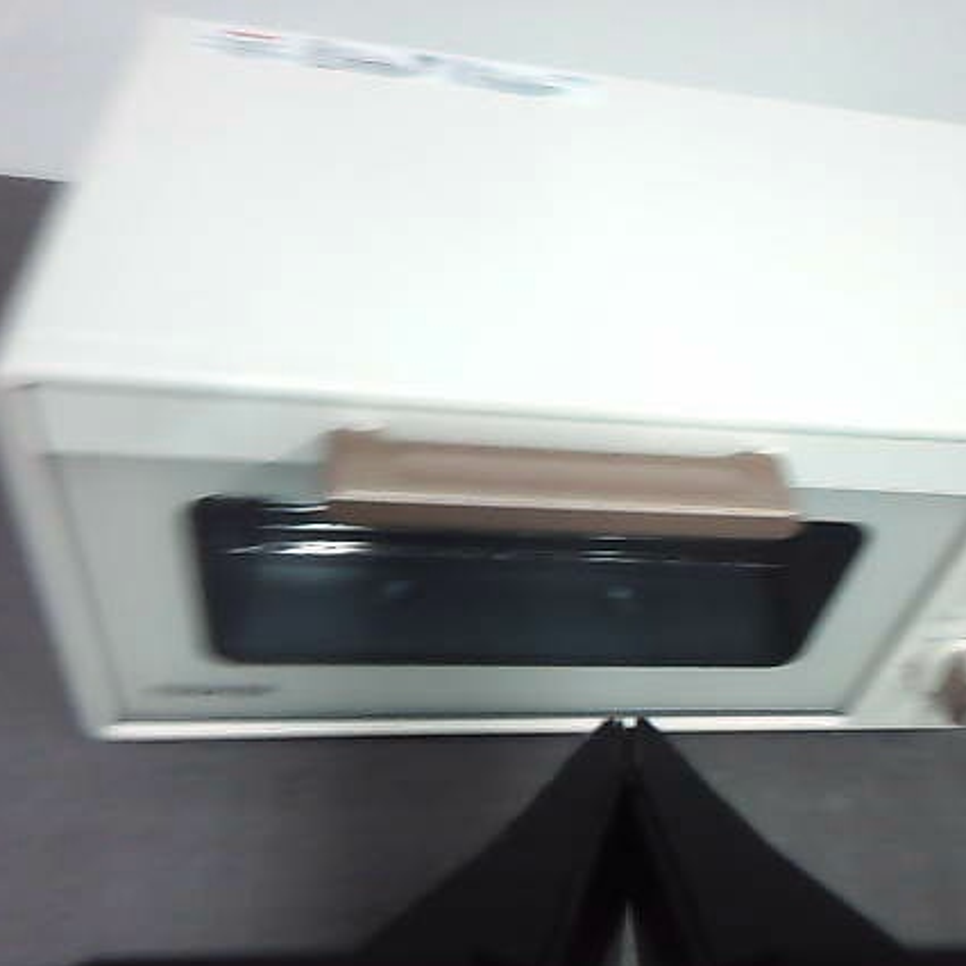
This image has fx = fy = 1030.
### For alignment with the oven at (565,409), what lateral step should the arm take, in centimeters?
I'd say 1.8 centimeters to the left.

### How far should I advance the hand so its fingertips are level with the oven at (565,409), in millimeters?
The oven at (565,409) is 184 millimeters ahead.

